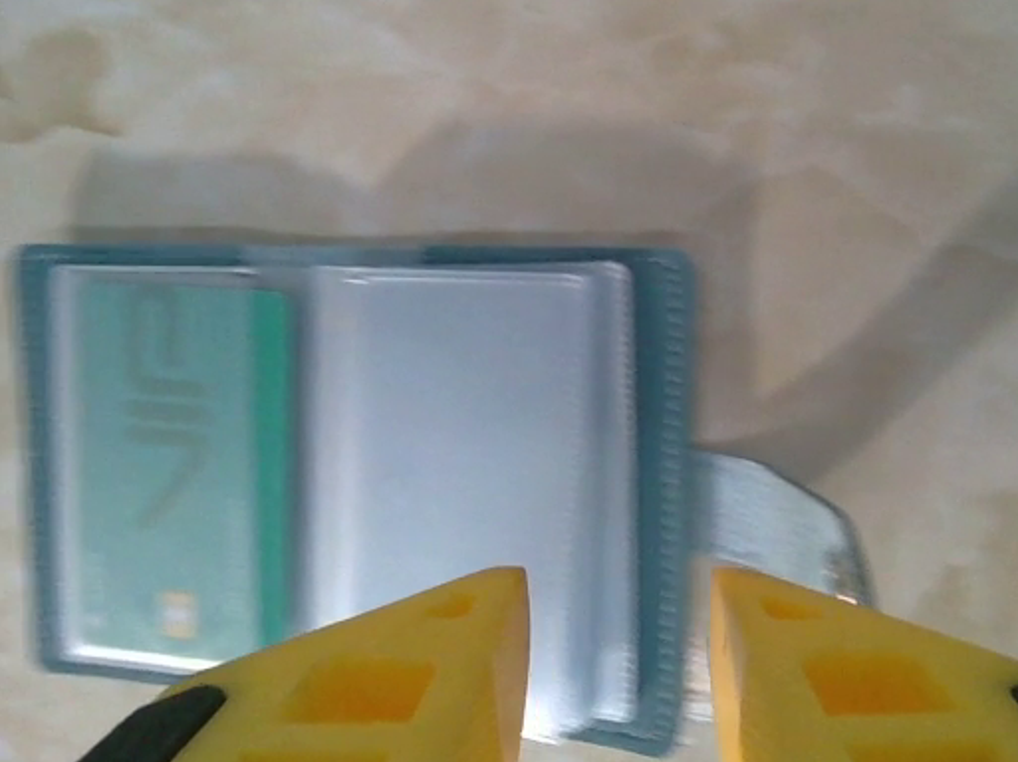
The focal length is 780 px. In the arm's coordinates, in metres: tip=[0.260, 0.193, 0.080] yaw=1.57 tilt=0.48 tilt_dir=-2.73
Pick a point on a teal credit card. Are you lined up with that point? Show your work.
Teal credit card: at (175, 397)
Where the gripper would land: (683, 482)
Offset right in the image: about -0.114 m
Offset up in the image: about 0.015 m
Image right, in the arm's axes = (cos(yaw), sin(yaw)) = (cos(1.57), sin(1.57)) = (0.001, 1.000)
Image up, in the arm's axes = (-sin(yaw), cos(yaw)) = (-1.000, 0.001)
Move = offset right * image right + offset up * image up = -0.114 * (0.001, 1.000) + 0.015 * (-1.000, 0.001) = (-0.015, -0.114) m
Goal = tip + move = (0.260, 0.193) + (-0.015, -0.114) = (0.245, 0.079) m
Length of the move = sqrt((-0.015)^2 + (-0.114)^2) = 0.115 m
Lined up (within 0.02 m)? 0.115 >= 0.02, so no
